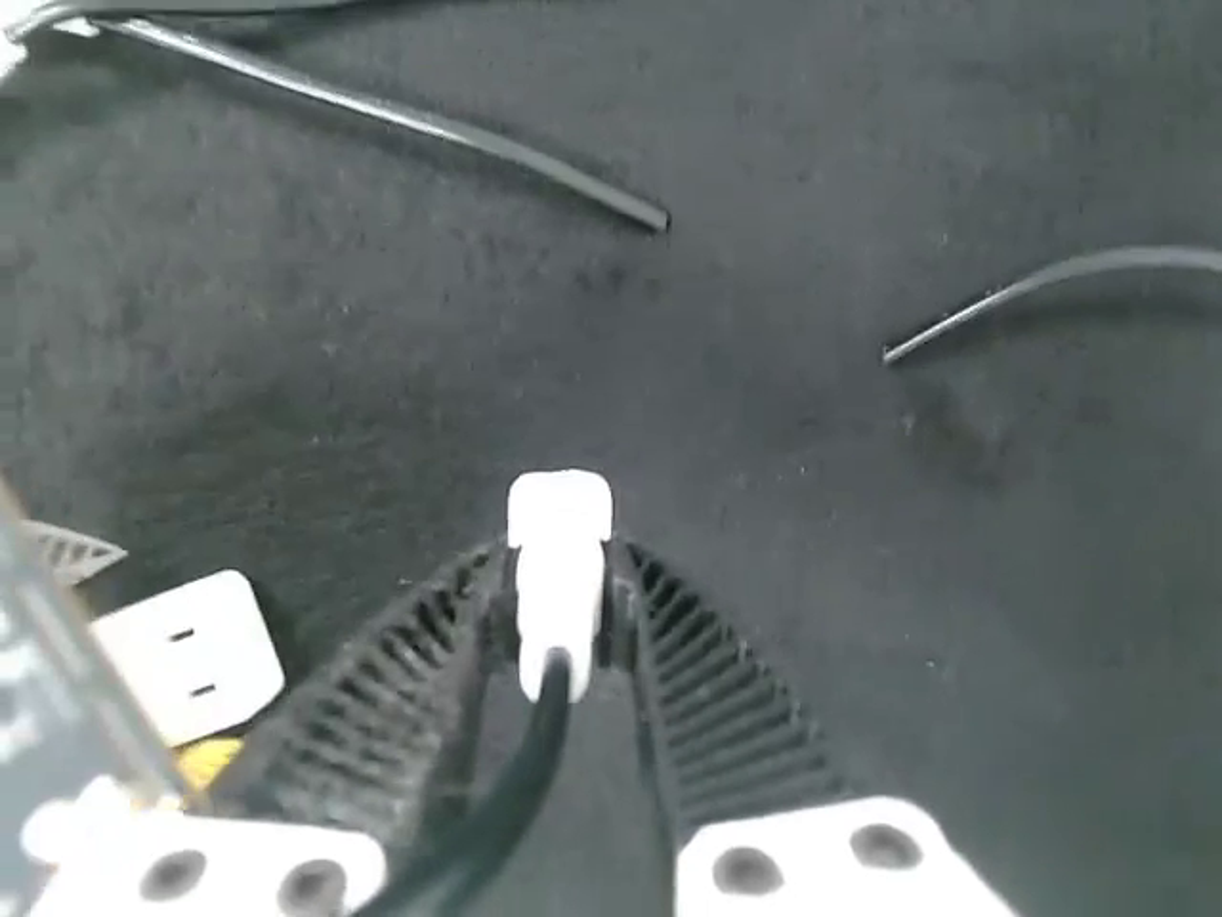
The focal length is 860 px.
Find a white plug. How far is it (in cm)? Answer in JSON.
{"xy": [193, 650], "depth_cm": 19.2}
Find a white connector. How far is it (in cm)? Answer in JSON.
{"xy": [558, 602], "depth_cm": 12.1}
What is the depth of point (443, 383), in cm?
19.3
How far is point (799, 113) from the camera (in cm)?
19.4
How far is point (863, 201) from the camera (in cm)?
19.5
